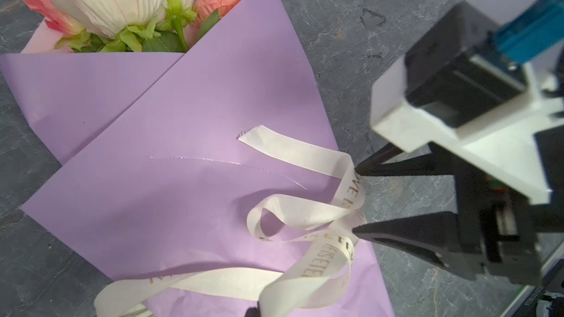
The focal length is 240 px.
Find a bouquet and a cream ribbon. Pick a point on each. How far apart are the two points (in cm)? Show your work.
Bouquet: at (172, 191), depth ~ 19.8 cm
Cream ribbon: at (311, 285), depth ~ 9.9 cm
Offset across the image ~ 10.1 cm
Depth offset = 19.8 - 9.9 = 9.9 cm
Distance = sqrt(offset across the image**2 + depth offset**2) = sqrt(10.1**2 + 9.9**2) = 14.1 cm
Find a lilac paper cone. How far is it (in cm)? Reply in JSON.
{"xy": [148, 201], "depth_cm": 19.0}
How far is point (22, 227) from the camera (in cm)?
19.5
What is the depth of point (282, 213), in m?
0.210
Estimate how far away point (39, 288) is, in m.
0.189
